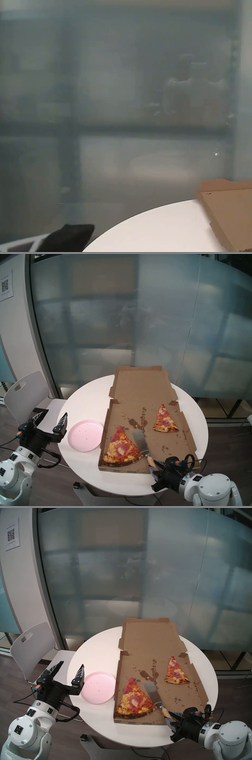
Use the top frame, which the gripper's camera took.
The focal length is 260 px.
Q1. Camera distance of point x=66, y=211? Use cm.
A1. 99.4

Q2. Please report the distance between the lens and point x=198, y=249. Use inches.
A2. 19.2

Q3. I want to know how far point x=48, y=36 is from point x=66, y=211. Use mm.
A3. 631

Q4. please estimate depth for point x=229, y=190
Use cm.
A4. 83.4

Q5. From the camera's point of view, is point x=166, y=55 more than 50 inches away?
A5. no

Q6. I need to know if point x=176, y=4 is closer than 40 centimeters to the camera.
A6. no

